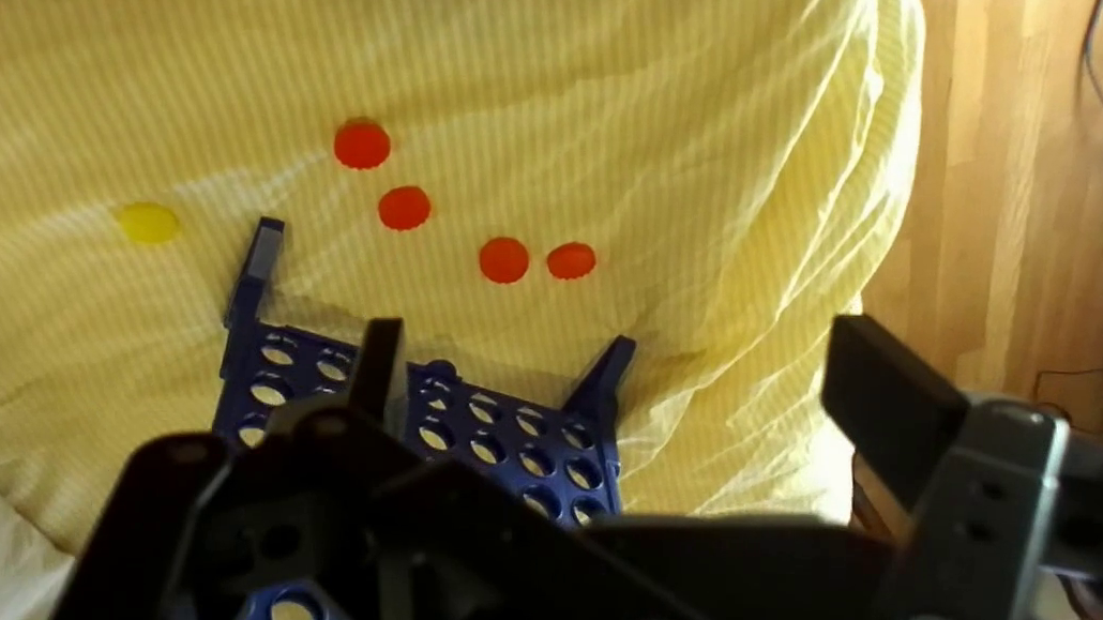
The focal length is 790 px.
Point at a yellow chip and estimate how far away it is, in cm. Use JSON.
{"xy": [147, 221], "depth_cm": 47.7}
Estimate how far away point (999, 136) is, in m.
1.468
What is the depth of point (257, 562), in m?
0.114
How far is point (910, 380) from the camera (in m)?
0.130
